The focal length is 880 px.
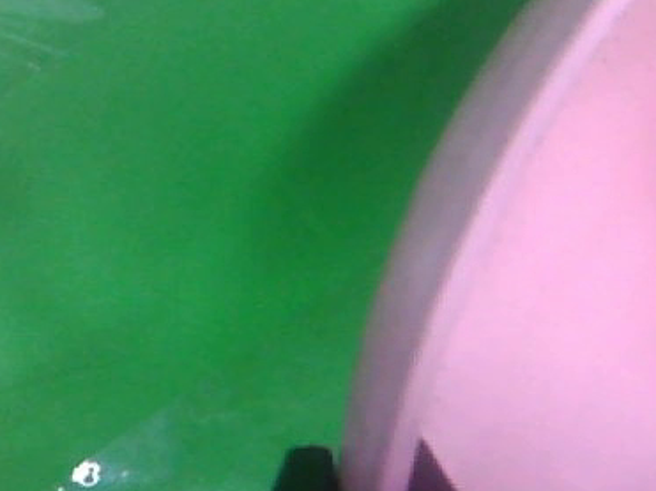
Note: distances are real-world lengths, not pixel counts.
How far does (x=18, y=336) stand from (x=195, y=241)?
0.045m

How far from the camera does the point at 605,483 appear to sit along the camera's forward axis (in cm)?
13.9

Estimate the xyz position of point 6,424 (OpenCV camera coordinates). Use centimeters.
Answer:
(-7.3, 4.1, 20.3)

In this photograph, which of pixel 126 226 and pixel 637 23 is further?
pixel 126 226

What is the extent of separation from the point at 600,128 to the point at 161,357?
12.7cm

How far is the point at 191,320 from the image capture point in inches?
8.41

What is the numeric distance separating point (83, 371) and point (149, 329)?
0.058 ft

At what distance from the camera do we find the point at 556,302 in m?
0.127

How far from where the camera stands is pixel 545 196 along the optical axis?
4.74 inches

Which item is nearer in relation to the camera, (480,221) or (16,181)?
(480,221)

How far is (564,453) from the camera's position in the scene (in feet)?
0.439

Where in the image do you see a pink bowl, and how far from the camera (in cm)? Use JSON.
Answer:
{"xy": [568, 417], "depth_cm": 13.3}

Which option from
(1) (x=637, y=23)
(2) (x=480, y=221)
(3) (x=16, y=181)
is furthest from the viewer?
(3) (x=16, y=181)

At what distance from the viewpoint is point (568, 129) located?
0.119 meters

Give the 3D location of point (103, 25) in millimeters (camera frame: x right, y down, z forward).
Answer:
(-48, -47, 191)

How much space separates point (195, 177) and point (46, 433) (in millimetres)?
69

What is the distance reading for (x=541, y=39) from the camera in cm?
9.0

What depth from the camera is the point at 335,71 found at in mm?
211
